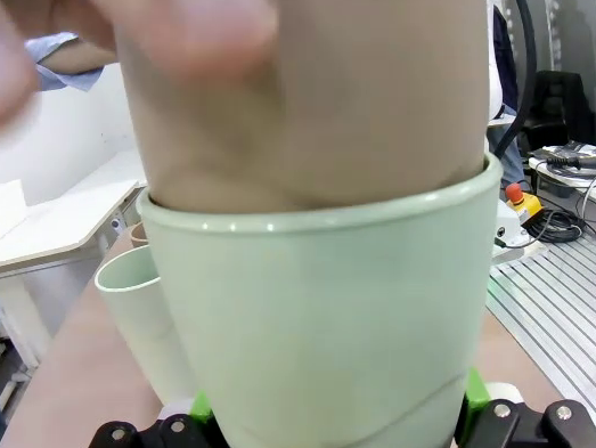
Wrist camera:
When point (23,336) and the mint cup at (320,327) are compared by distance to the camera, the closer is the mint cup at (320,327).
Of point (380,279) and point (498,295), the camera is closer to point (380,279).
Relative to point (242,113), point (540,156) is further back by 39.5 inches.
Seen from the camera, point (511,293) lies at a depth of 27.3 inches.
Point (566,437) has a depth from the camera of 2.8 inches.
